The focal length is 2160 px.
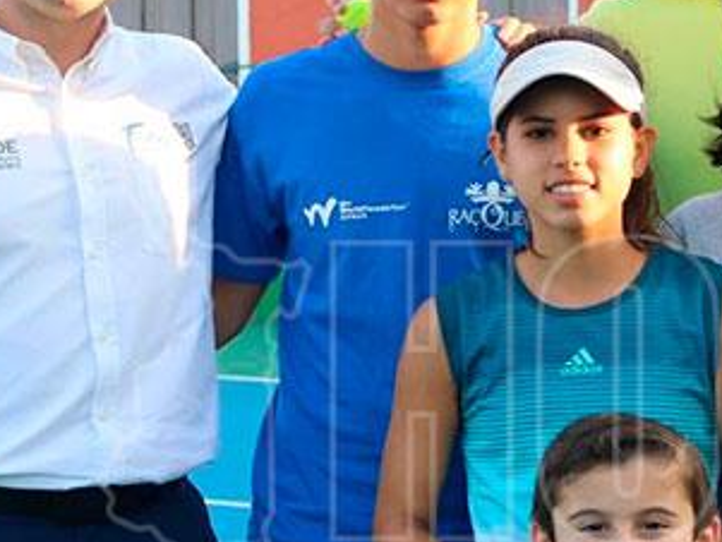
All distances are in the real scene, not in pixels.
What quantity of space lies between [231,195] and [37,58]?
0.40 m

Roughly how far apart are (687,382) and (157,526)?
915 mm

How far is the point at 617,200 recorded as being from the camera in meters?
3.07

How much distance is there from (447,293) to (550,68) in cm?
37

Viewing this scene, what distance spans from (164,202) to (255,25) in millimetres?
25355

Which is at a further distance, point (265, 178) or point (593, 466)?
point (265, 178)

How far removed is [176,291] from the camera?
3.43 meters

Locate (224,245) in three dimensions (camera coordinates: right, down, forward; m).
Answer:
(-0.23, -0.04, 3.62)

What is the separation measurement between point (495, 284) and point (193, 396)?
61 cm

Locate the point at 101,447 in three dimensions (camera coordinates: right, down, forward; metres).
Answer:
(-0.39, 0.27, 3.33)

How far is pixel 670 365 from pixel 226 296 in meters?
0.96

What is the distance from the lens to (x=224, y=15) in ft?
96.0

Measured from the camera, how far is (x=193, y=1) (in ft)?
97.3

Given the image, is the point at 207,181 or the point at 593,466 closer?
the point at 593,466

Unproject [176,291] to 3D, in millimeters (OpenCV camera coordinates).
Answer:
(-289, 33, 3435)

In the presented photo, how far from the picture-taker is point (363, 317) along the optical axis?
3414 mm

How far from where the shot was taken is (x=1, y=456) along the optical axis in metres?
3.29

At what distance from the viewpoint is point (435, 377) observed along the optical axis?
3.13 meters

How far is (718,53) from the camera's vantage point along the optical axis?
3514 millimetres

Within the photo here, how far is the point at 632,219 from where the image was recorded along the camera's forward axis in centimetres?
314
